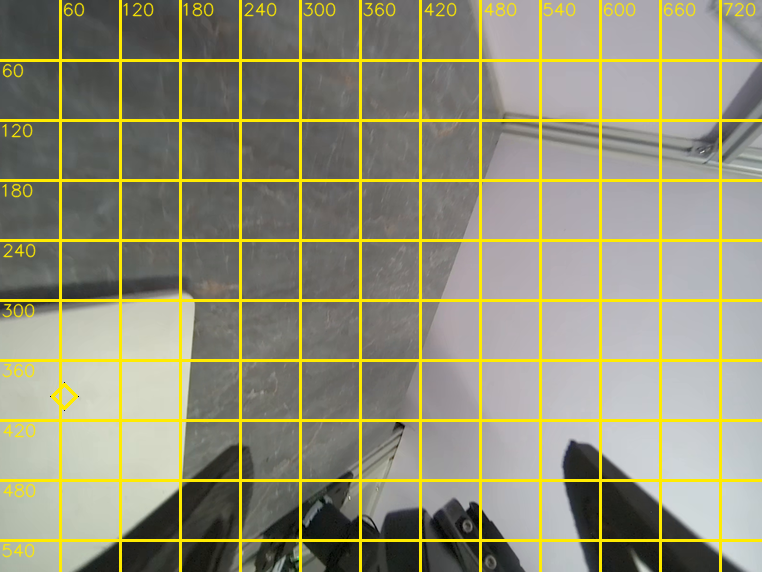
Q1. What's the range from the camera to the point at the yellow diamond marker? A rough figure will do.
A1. Around 185 mm.

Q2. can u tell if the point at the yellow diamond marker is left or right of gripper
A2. Left.

